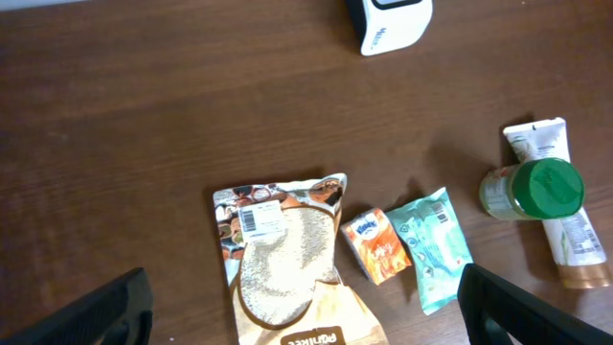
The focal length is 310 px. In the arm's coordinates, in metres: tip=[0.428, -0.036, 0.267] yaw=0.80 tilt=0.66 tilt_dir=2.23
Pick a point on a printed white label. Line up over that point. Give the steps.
Printed white label: pixel (261, 216)
Spot straight below the gripper: (279, 248)
Error right in the picture ≈ -0.021 m
Error up in the picture ≈ 0.036 m
Picture right, in the arm's axes = (cos(yaw), sin(yaw)) = (cos(0.80), sin(0.80)) = (0.697, 0.717)
Picture up, in the arm's axes = (-sin(yaw), cos(yaw)) = (-0.717, 0.697)
Move = error right * picture right + error up * picture up = -0.021 * (0.697, 0.717) + 0.036 * (-0.717, 0.697) = (-0.040, 0.010) m
Goal = tip + move = (0.428, -0.036) + (-0.040, 0.010) = (0.388, -0.026) m
Distance to move = sqrt((-0.040)^2 + 0.010^2) = 0.041 m
Lined up already (within 0.02 m)? 0.041 >= 0.02, so no
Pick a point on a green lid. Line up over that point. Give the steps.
Green lid: pixel (548, 187)
Spot straight below the gripper: (279, 248)
Error right in the picture ≈ 0.283 m
Error up in the picture ≈ 0.067 m
Picture right, in the arm's axes = (cos(yaw), sin(yaw)) = (cos(0.80), sin(0.80)) = (0.697, 0.717)
Picture up, in the arm's axes = (-sin(yaw), cos(yaw)) = (-0.717, 0.697)
Move = error right * picture right + error up * picture up = 0.283 * (0.697, 0.717) + 0.067 * (-0.717, 0.697) = (0.149, 0.250) m
Goal = tip + move = (0.428, -0.036) + (0.149, 0.250) = (0.577, 0.214) m
Distance to move = sqrt(0.149^2 + 0.250^2) = 0.291 m
Lined up already (within 0.02 m)? 0.291 >= 0.02, so no
